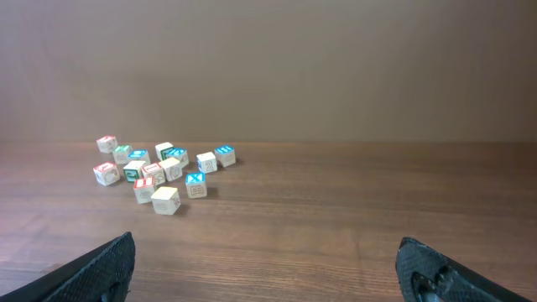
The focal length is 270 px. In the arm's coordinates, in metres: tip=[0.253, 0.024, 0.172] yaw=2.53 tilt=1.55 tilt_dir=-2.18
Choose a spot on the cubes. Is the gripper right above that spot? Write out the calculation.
Cubes: at (165, 199)
Going straight down, the gripper lands: below the picture
Gap right in the picture: about -0.154 m
Gap up in the picture: about 0.256 m
Picture right, in the arm's axes = (cos(yaw), sin(yaw)) = (cos(2.53), sin(2.53)) = (-0.819, 0.574)
Picture up, in the arm's axes = (-sin(yaw), cos(yaw)) = (-0.574, -0.819)
Move = gap right * picture right + gap up * picture up = -0.154 * (-0.819, 0.574) + 0.256 * (-0.574, -0.819) = (-0.021, -0.298) m
Target = tip + move = (0.253, 0.024) + (-0.021, -0.298) = (0.232, -0.274) m
Distance to move = sqrt((-0.021)^2 + (-0.298)^2) = 0.299 m
Lined up (within 0.02 m)? 0.299 >= 0.02, so no
